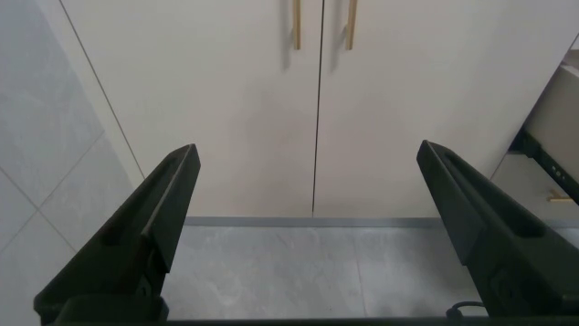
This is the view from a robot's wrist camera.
- the spot at [128, 151] depth value (millimeters): 674
- the spot at [226, 57] depth value (millimeters): 525
- measured depth of the spot at [236, 191] (millimeters): 756
- d_depth(the spot at [212, 168], the spot at [184, 47]) (millimeters): 190
- camera depth of the spot at [552, 184] (millimeters): 701
- the spot at [541, 190] z-depth (millimeters): 720
